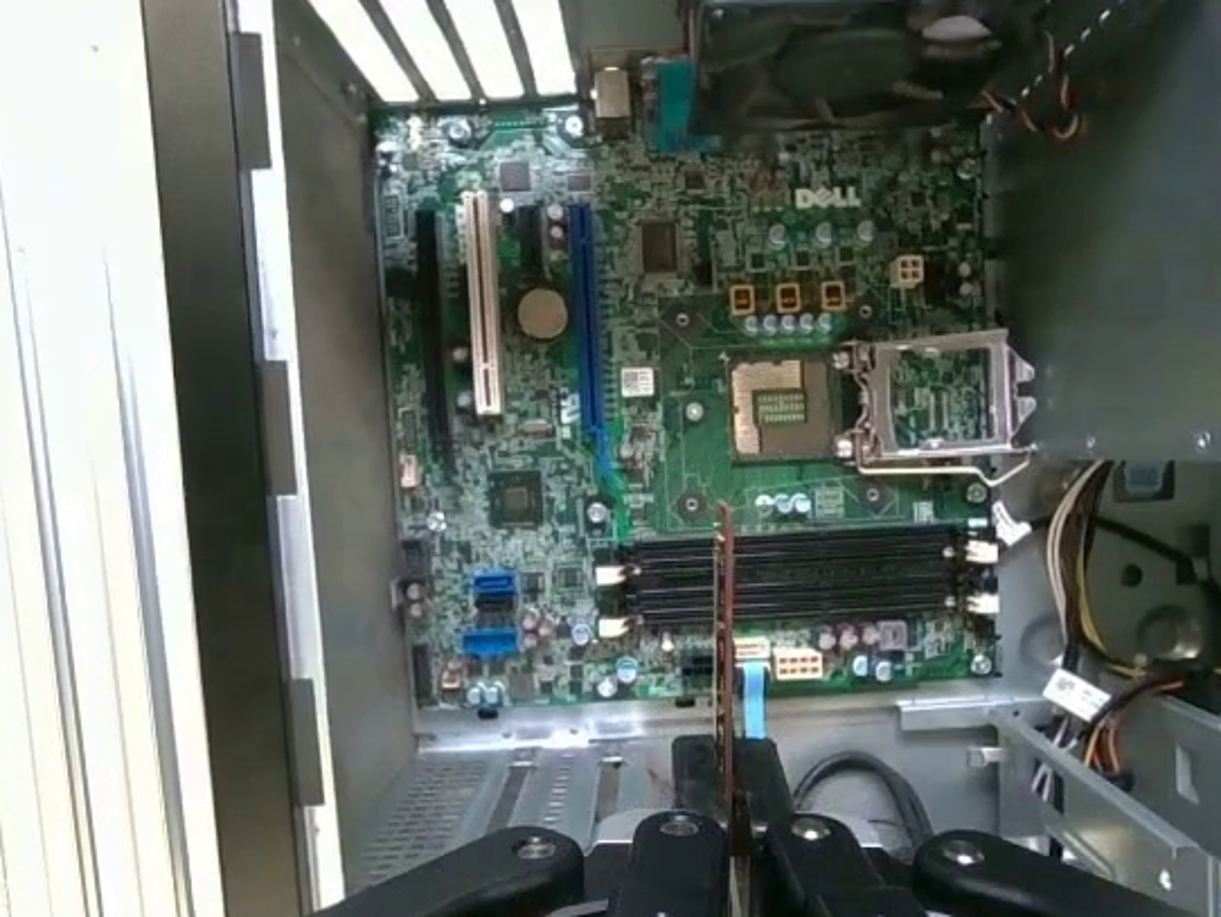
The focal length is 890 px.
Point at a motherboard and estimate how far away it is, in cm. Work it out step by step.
Position in the image: (638, 312)
Edge pixels: (678, 138), (704, 694)
Apparent size = √((704 - 678)² + (694 - 138)²) = 557 px
Real size ≈ 22.7 cm
Depth = focal length · real size / apparent size = 890 · 22.7 / 557 = 36.3 cm
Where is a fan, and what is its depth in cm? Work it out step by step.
Position in the image: (798, 50)
Edge pixels: (694, 52), (1014, 52)
Apparent size = 1014 - 694 = 320 px
Real size ≈ 9.5 cm
Depth = focal length · real size / apparent size = 890 · 9.5 / 320 = 26.4 cm
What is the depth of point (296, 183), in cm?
28.5
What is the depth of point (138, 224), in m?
0.365
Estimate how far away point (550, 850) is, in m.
0.112
